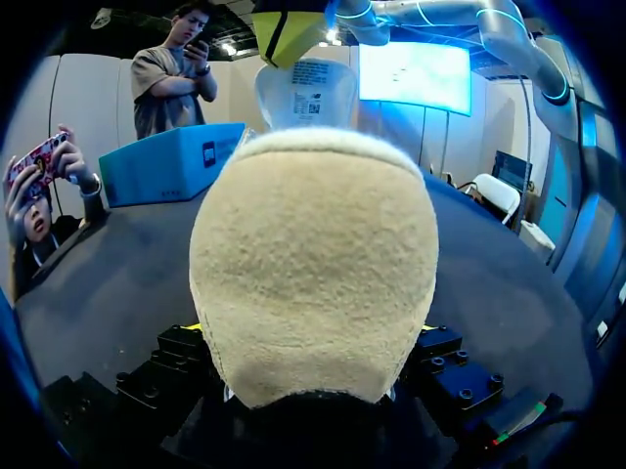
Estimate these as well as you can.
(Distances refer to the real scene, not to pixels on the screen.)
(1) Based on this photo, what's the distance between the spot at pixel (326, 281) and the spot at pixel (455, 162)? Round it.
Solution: It's about 2.5 meters.
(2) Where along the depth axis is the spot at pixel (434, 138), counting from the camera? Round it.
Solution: About 1.7 meters.
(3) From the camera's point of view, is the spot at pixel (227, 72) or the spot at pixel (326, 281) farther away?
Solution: The spot at pixel (227, 72) sits farther back.
